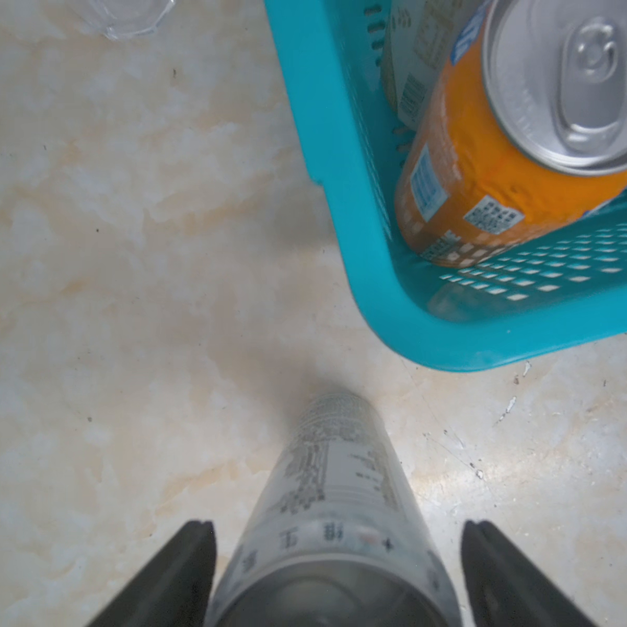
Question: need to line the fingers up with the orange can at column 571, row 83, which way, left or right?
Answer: Right.

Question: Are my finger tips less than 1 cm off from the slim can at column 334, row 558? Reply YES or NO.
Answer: NO.

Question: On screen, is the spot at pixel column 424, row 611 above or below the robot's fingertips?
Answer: Below.

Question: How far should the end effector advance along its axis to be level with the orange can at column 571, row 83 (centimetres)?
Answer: Approximately 3.6 cm.

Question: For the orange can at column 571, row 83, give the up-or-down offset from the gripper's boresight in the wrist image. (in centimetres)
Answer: 9.9 cm up.

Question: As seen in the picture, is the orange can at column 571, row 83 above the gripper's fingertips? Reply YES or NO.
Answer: YES.

